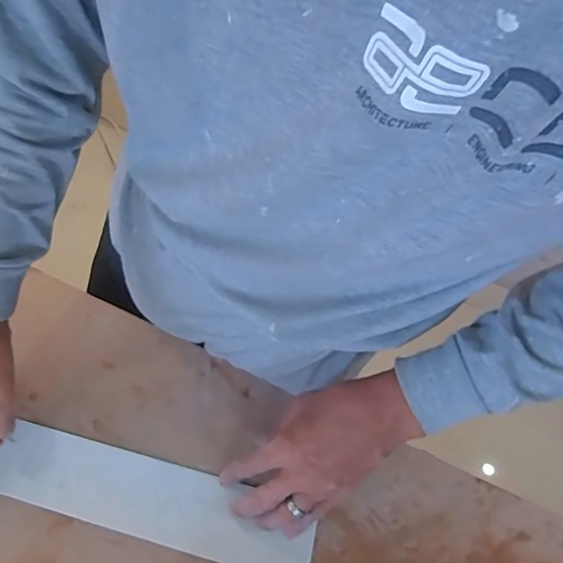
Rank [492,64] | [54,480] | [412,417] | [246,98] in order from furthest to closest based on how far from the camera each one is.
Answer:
1. [54,480]
2. [412,417]
3. [246,98]
4. [492,64]

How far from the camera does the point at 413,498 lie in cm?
48.5

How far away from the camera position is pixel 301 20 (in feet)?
0.677

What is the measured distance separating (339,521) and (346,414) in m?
0.134

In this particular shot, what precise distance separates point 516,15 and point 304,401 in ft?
1.087

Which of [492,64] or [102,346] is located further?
[102,346]

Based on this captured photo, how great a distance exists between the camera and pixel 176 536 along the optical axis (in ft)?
1.413

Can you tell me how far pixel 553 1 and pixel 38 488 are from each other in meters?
0.498

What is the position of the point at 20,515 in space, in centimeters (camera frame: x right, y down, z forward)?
(-24.6, 22.1, 41.8)

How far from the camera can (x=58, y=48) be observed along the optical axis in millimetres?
338

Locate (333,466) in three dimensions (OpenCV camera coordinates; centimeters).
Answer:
(4.0, 15.1, 39.8)

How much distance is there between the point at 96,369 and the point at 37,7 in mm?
337

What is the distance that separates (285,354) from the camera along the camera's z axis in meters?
0.461

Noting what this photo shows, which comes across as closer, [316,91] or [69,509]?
[316,91]

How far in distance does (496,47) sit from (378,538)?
1.404 feet

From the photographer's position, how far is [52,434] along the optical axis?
460 millimetres

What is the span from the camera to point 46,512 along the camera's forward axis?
0.423 meters

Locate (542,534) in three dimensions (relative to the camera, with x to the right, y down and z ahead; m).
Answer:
(0.242, 0.242, 0.488)

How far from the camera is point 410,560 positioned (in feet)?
1.499

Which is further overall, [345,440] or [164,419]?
[164,419]

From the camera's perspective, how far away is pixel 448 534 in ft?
1.549

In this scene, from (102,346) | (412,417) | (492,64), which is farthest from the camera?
(102,346)

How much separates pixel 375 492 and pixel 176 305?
0.266 meters
